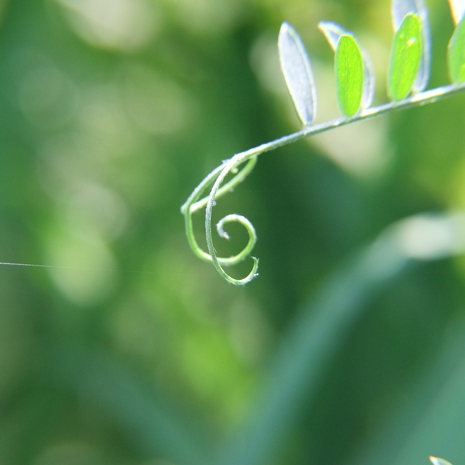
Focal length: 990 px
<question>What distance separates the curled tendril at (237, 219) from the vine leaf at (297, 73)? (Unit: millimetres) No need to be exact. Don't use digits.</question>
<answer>Twenty-three millimetres.</answer>
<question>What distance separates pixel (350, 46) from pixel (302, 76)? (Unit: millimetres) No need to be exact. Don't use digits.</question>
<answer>Eleven millimetres.</answer>
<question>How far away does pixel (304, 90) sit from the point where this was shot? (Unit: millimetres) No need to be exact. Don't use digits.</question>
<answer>One hundred thirty-four millimetres.</answer>
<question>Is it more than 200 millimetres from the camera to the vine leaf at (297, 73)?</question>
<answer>Nope.</answer>
